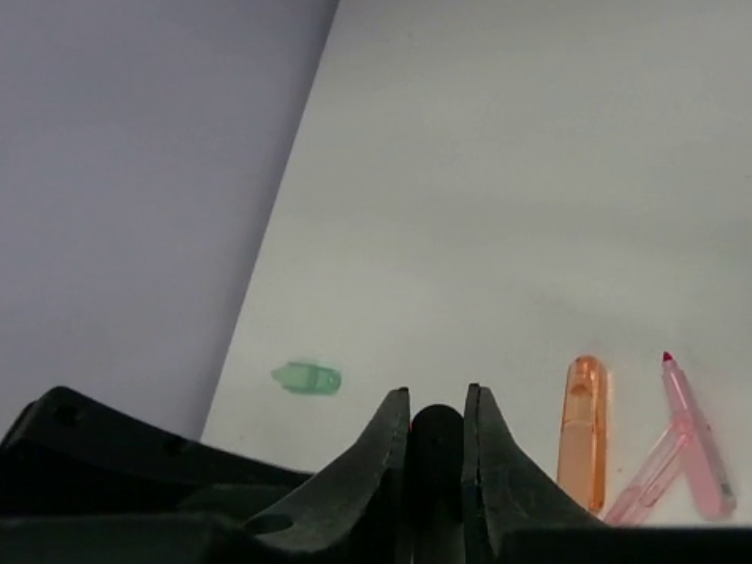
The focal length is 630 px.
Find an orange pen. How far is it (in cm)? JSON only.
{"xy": [584, 430], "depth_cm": 33.8}
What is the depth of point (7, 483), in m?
0.177
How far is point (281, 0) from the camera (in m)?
0.694
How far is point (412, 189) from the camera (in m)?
0.527
